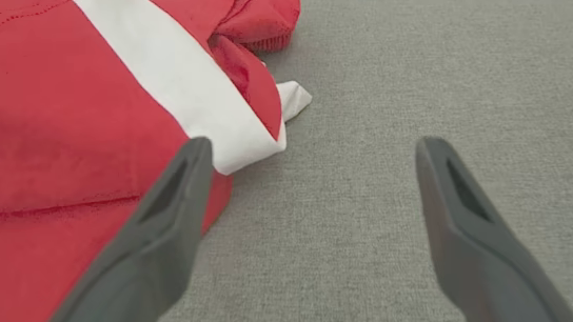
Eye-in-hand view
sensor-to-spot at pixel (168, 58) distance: 229 millimeters
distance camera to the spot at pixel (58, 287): 215 millimeters
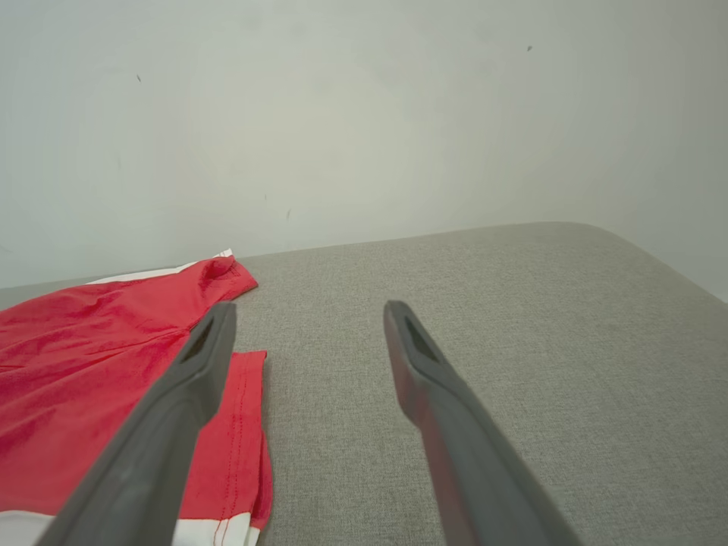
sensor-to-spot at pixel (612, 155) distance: 600 millimeters
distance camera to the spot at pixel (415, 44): 515 millimeters
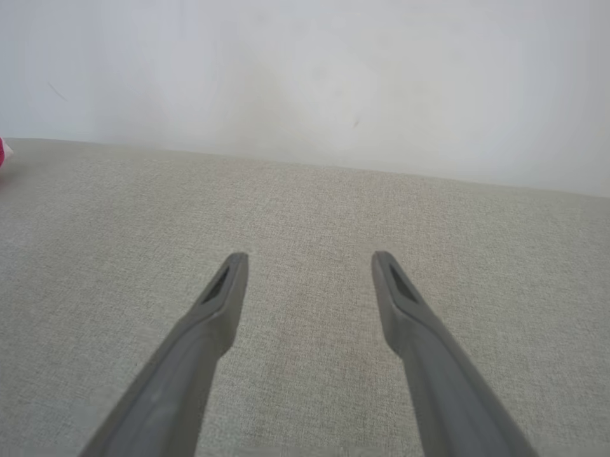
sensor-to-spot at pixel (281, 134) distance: 513 millimeters
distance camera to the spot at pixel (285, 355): 189 millimeters
